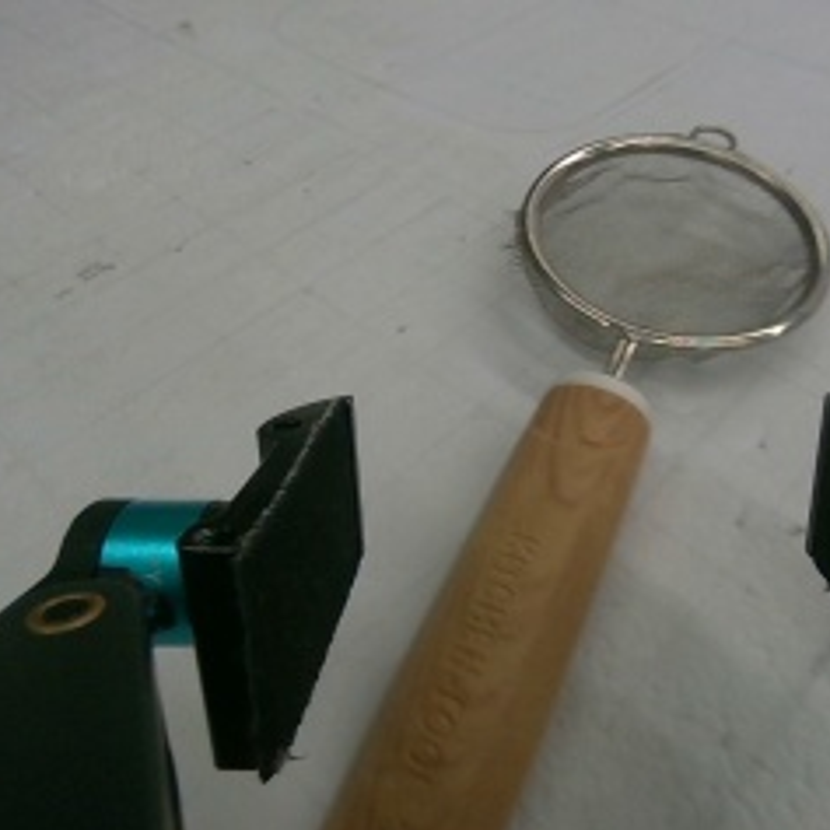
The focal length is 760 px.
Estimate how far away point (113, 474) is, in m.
0.149
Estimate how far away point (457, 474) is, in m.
0.146
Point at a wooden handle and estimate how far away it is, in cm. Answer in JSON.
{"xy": [443, 761], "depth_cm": 10.2}
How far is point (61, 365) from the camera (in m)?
0.169
